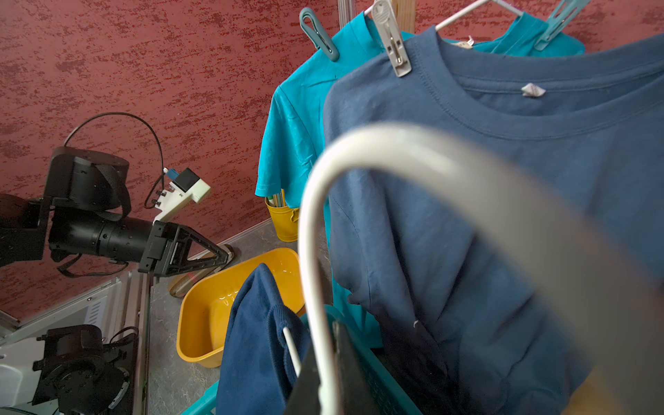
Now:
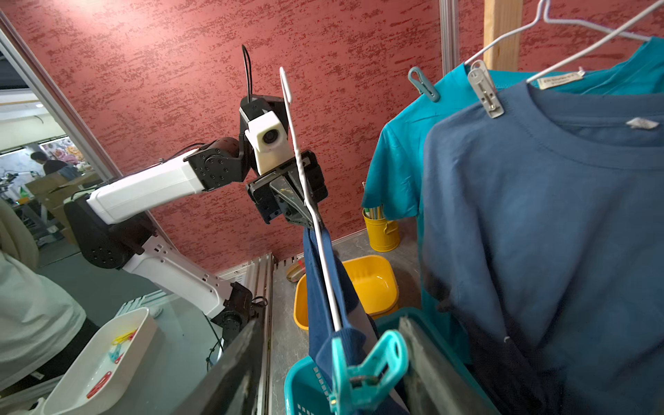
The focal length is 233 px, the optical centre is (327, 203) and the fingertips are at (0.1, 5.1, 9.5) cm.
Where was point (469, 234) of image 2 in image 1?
[378, 220]
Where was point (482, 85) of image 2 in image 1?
[388, 28]
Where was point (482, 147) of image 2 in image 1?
[389, 115]
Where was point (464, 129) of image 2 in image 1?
[368, 91]
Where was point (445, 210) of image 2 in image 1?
[352, 194]
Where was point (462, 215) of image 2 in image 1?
[369, 199]
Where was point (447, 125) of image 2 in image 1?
[349, 85]
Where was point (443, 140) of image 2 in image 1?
[345, 104]
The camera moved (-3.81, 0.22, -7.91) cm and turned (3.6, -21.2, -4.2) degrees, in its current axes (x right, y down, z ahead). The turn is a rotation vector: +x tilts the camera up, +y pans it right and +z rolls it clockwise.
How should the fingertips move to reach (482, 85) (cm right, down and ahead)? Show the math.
In image 1: (388, 28)
Lens distortion: small
With the camera's turn undone = (388, 28) rotated by (-3.6, 21.2, 4.2) degrees = (505, 27)
Parallax in y = 27 - 85 = -58 px
Pixels from centre = 27 - 203 = -176 px
Depth = (focal length · move down - pixels from centre · move ahead) / parallax = (233 · 0.22 - (-176) · (-7.91)) / (-58) = (51.26 - 1392.16) / (-58) = -1340.9 / (-58) = 23.1 cm
Right of the camera ≈ 15.4 cm
Down from the camera ≈ -10.9 cm
Offset = (right, down, depth) - fingertips = (15.4, -10.9, 23.1) - (0.1, 5.1, 9.5) = (15.3, -16.0, 13.6) cm
Between the fingers? no
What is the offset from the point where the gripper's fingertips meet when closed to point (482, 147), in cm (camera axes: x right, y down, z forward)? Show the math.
In image 1: (389, 115)
Lens distortion: small
With the camera's turn undone = (389, 115) rotated by (-3.6, 21.2, 4.2) degrees = (501, 125)
Parallax in y = 125 - 147 = -22 px
Pixels from centre = 125 - 203 = -78 px
Depth = (focal length · move down - pixels from centre · move ahead) / parallax = (233 · 0.22 - (-78) · (-7.91)) / (-22) = (51.26 - 616.98) / (-22) = -565.72 / (-22) = 25.7 cm
Right of the camera ≈ 17.1 cm
Down from the camera ≈ -5.7 cm
Offset = (right, down, depth) - fingertips = (17.1, -5.7, 25.7) - (0.1, 5.1, 9.5) = (17.0, -10.8, 16.2) cm
Between the fingers? no
